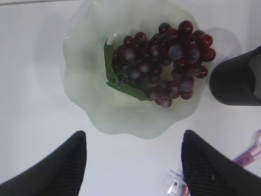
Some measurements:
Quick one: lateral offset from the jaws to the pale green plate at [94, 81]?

left by 64 mm

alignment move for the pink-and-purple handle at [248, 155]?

right by 200 mm, down by 156 mm

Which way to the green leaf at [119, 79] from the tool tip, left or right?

left

